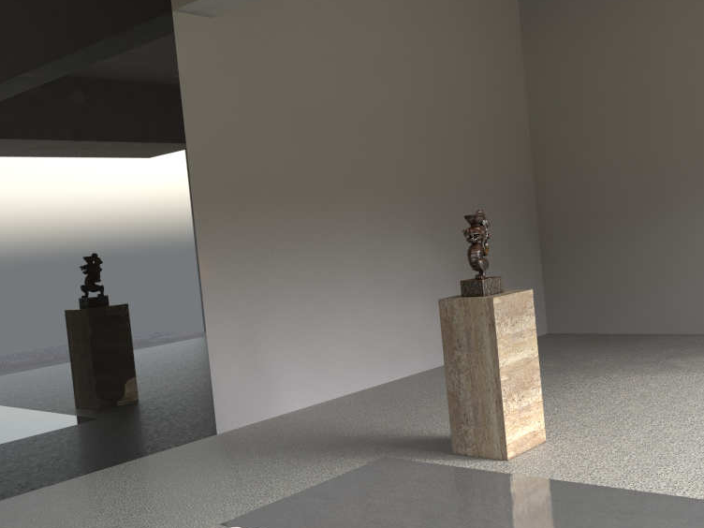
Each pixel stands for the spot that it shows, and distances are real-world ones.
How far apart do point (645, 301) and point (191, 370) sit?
390 cm

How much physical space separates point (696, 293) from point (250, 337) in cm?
362

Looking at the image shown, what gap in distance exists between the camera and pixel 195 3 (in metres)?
4.41

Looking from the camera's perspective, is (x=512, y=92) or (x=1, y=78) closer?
(x=1, y=78)

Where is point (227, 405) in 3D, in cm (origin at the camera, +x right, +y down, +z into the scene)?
(-70, 79, 465)

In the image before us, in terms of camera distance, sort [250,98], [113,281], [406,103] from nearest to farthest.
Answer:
[113,281]
[250,98]
[406,103]

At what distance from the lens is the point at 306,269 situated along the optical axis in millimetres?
5152

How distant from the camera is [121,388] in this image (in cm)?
417

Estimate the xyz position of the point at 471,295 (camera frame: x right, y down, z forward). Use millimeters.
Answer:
(523, 137, 3620)

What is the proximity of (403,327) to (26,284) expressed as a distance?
2717mm

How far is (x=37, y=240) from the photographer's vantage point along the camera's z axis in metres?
3.90

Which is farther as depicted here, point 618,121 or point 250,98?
point 618,121

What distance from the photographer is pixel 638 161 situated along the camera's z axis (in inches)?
259

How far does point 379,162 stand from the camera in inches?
225

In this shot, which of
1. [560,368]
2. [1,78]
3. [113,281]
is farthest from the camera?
[560,368]

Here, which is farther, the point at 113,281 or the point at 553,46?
the point at 553,46

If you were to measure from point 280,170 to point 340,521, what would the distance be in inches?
102

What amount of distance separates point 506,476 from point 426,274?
286cm

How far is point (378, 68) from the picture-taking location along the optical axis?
5.76 m

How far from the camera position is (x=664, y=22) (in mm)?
6346

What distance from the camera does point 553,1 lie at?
6957mm

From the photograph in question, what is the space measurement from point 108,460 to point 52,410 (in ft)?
1.28

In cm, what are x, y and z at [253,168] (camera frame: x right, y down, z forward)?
(-58, -55, 488)
